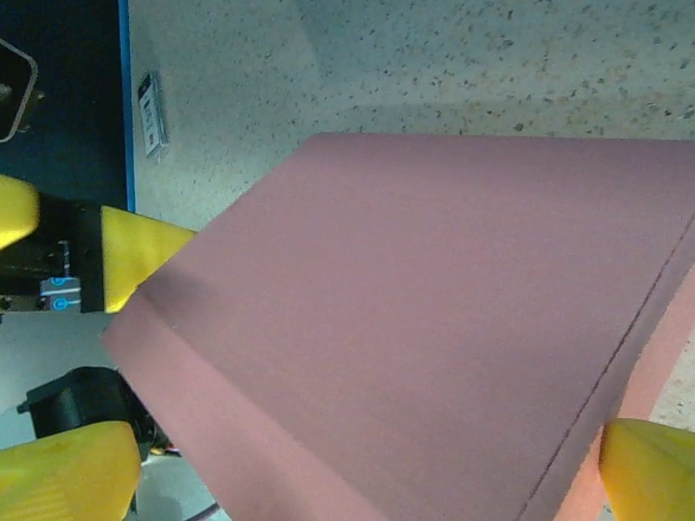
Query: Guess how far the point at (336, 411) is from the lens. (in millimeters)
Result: 110
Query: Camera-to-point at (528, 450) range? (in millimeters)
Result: 86
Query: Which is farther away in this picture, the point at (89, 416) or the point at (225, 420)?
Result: point at (89, 416)
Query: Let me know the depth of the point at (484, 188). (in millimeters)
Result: 150
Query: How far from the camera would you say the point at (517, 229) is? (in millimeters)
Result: 129
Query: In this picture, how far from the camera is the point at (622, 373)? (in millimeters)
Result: 90
